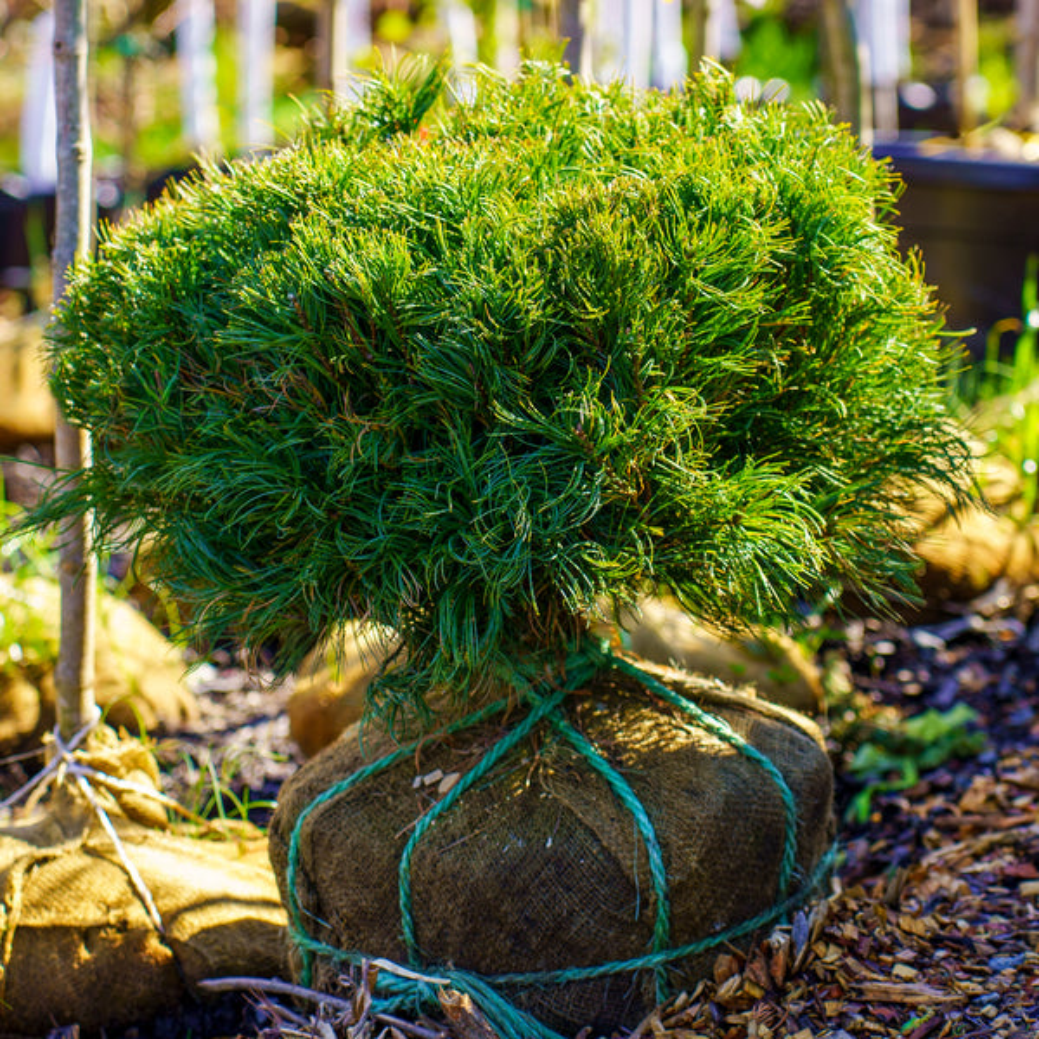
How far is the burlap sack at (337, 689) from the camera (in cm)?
274.4
